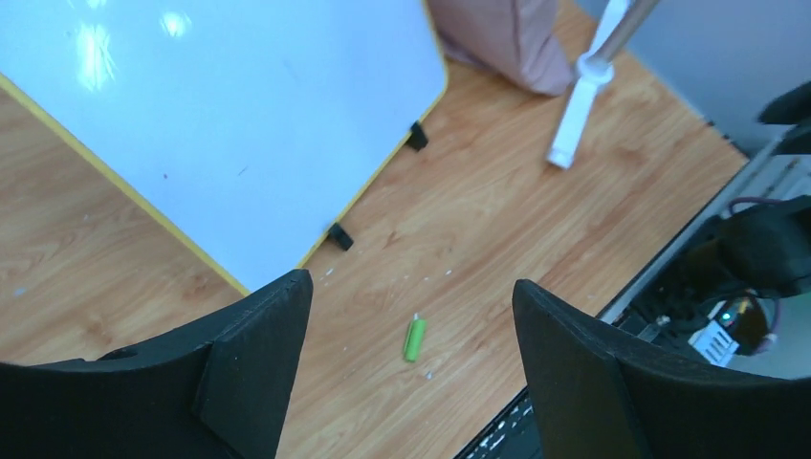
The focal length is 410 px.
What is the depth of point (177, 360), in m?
0.068
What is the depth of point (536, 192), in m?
0.505
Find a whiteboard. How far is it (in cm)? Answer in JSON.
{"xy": [246, 102], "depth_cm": 31.6}
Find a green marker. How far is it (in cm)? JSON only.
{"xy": [415, 335], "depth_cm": 40.2}
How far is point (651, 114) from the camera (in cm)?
59.7
